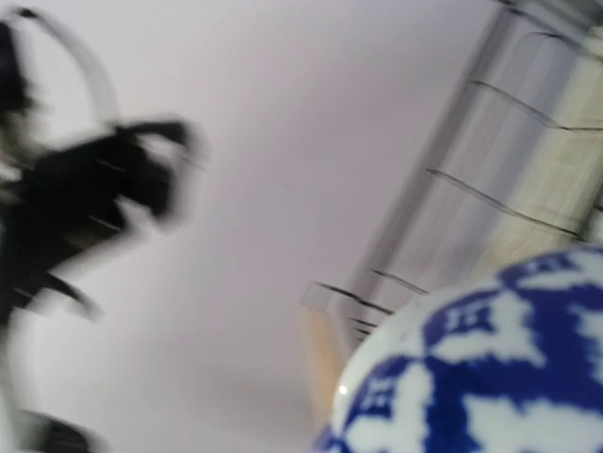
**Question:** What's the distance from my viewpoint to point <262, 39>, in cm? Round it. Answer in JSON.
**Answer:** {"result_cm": 60}

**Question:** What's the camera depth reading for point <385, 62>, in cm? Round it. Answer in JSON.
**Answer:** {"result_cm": 61}

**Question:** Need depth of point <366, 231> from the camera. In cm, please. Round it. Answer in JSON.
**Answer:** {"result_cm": 65}

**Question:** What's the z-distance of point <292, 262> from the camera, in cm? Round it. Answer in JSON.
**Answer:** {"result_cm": 65}

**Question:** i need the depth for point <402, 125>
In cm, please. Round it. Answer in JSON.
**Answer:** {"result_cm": 63}

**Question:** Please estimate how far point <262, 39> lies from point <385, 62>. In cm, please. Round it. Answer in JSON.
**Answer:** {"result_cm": 16}

